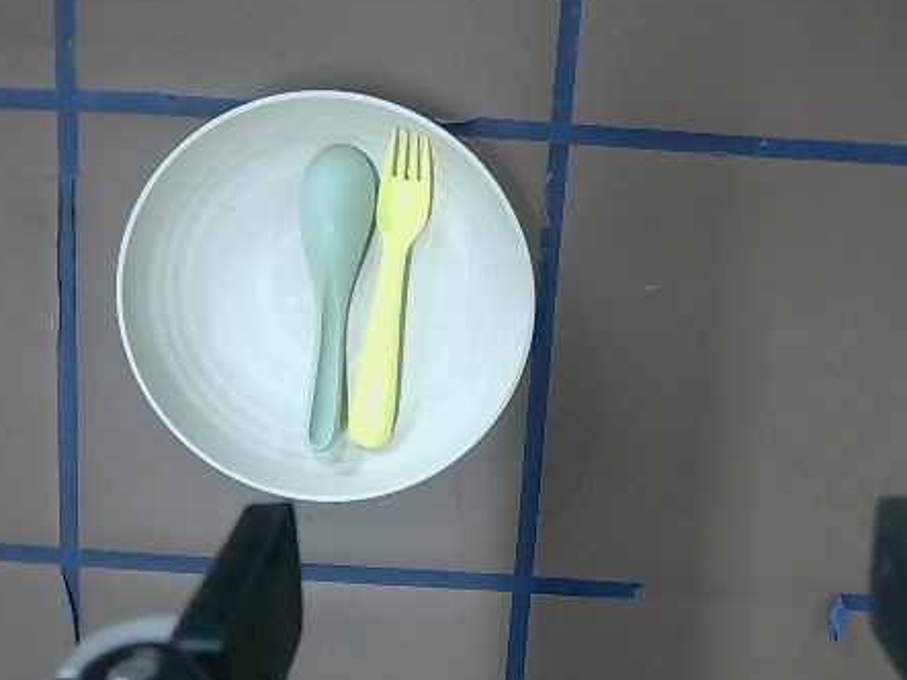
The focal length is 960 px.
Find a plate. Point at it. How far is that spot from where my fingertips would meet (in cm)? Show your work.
Where the fingertips would meet: pixel (583, 526), depth ≈ 15.9 cm
Plate: pixel (209, 298), depth ≈ 47.6 cm
Ahead = object depth - fingertip depth = 47.6 - 15.9 = 31.7 cm
Right of the fingertips ≈ -16.3 cm
Down from the fingertips ≈ -3.6 cm
Total distance = sqrt(ahead^2 + right^2 + down^2) = sqrt(31.7^2 + (-16.3)^2 + (-3.6)^2) = 35.8 cm
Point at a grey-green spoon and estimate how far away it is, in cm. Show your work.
Position in the image: (328, 279)
Edges: (315, 449), (343, 143)
Apparent size = sqrt((343 - 315)^2 + (449 - 143)^2) = 307 px
Actual size ≈ 15.2 cm
Depth = focal length * actual size / apparent size = 960 * 15.2 / 307 = 47.5 cm
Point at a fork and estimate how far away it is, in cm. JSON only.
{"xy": [383, 310], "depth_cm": 46.9}
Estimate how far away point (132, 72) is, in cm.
46.0
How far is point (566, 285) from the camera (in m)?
0.482
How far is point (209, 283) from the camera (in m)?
0.475
